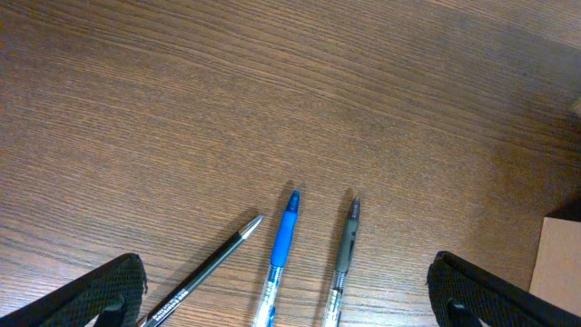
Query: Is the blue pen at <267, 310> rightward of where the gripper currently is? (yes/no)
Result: no
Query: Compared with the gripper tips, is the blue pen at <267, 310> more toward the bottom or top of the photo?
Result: bottom
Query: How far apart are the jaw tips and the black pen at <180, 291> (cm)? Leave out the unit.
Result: 14.9
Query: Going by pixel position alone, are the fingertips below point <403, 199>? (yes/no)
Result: yes
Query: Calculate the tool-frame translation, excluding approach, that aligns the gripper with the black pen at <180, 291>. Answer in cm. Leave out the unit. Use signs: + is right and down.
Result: (-7.8, 10.0)
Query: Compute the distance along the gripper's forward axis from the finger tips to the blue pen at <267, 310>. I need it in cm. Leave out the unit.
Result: 7.7
